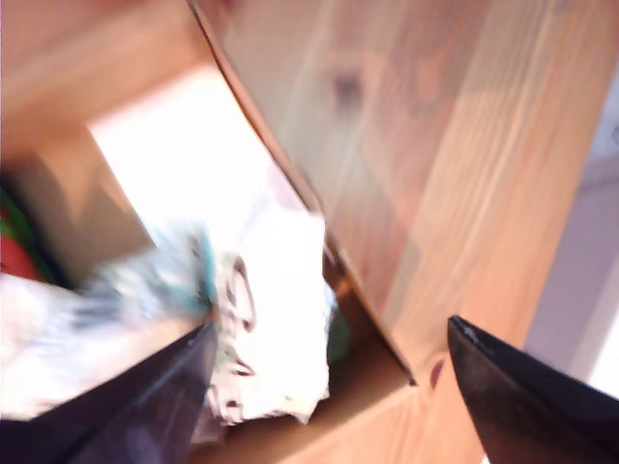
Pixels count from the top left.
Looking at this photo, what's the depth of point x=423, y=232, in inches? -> It's roughly 10.1 inches from the lens.
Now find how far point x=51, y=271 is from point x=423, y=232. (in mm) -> approx 211 millimeters
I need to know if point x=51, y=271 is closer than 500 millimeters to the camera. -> yes
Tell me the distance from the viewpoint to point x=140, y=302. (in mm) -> 205 millimeters, roughly.
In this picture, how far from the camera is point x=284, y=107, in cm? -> Around 25.2 centimeters.
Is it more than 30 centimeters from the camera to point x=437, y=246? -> no
